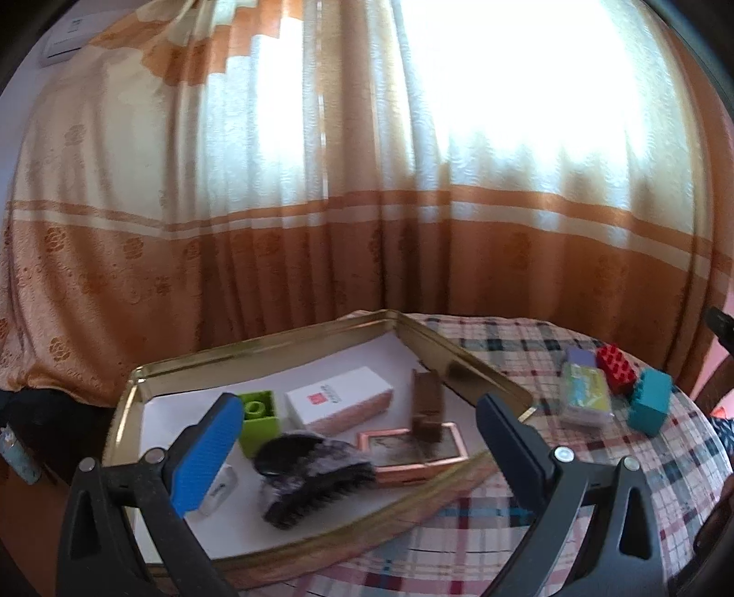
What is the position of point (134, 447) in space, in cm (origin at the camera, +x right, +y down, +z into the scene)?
(-18.2, 11.3, 13.9)

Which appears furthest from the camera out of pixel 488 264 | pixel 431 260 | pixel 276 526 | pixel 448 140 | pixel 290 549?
pixel 431 260

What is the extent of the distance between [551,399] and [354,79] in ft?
2.193

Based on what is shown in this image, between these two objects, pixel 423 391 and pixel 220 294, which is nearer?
pixel 423 391

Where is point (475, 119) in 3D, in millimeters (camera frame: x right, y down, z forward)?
(205, -341, 425)

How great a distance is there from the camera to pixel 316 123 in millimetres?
590

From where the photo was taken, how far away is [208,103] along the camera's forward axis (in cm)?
83.5

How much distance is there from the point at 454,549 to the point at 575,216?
1.781 feet

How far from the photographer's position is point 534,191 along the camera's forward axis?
0.398 m

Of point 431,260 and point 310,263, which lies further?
point 310,263

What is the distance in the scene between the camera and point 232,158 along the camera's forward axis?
2.742 ft

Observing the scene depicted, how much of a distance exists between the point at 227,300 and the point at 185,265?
0.768 feet

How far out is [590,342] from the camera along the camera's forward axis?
0.293 metres

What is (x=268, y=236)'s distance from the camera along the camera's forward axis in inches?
32.15

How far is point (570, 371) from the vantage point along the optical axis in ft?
0.728

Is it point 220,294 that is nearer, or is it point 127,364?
point 127,364

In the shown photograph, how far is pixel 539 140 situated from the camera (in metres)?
0.366

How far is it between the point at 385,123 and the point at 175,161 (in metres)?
0.880

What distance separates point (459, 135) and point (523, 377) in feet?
1.382

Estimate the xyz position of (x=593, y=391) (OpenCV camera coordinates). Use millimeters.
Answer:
(212, 82, 188)

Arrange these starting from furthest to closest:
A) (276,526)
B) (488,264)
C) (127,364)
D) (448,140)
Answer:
1. (127,364)
2. (488,264)
3. (448,140)
4. (276,526)

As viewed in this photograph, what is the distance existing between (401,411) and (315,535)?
0.485 ft

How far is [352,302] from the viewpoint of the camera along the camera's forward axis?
0.668 meters
